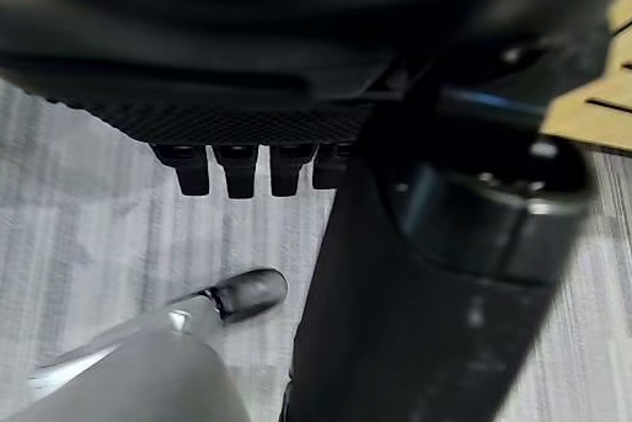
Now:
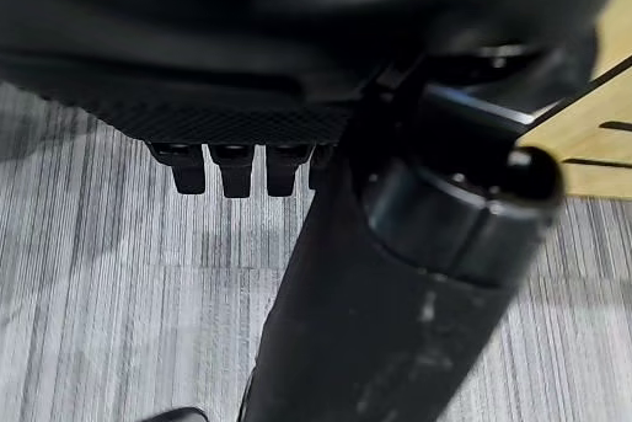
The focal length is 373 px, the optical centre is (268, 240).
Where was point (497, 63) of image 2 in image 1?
on the gripper
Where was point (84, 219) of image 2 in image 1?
hidden
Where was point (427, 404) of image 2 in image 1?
on the gripper
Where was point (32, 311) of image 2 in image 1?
[147, 204]
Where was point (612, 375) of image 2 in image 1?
[603, 287]
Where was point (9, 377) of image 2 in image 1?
[131, 256]
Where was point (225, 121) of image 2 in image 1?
on the gripper
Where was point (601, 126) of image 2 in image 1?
[622, 66]
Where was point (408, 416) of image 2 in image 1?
on the gripper
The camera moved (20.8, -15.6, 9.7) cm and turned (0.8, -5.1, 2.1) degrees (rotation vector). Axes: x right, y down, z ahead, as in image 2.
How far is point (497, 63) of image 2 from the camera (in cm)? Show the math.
In image 1: it moves with the camera, so can't triangulate
Estimated depth ≈ 5.2 cm
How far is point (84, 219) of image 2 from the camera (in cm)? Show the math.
In image 1: hidden, so can't triangulate
Estimated depth ≈ 61.2 cm
